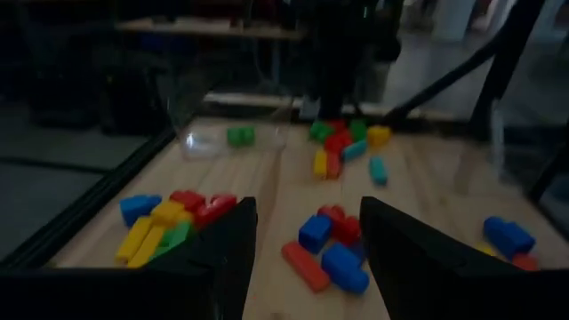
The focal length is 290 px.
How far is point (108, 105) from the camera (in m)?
2.32
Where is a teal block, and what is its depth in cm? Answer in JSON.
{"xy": [378, 172], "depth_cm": 55.7}
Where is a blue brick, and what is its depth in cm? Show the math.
Pixel: (315, 231)
Edge pixels: (305, 247), (325, 217)
Span in pixels = √((325 - 305)² + (247 - 217)²) = 36 px
True span ≈ 5.1 cm
Depth = focal length · true span / span in pixels = 290 · 5.1 / 36 = 41.1 cm
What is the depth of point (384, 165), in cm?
60.3
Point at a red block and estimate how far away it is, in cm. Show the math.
Pixel: (297, 256)
Edge pixels: (287, 244), (324, 288)
Span in pixels = √((324 - 287)² + (288 - 244)²) = 57 px
True span ≈ 7.7 cm
Depth = focal length · true span / span in pixels = 290 · 7.7 / 57 = 39.2 cm
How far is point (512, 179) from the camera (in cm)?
56.0
